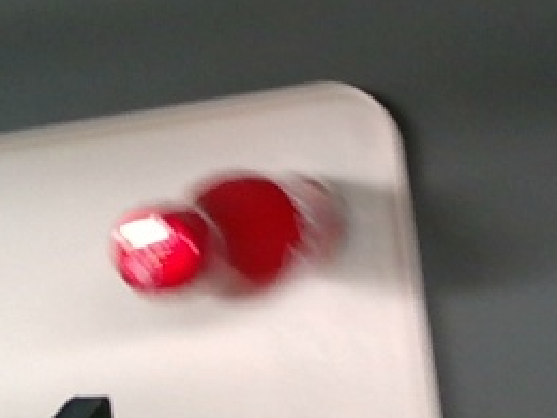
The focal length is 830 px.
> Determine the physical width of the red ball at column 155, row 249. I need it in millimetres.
34
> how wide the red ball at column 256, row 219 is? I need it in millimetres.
34
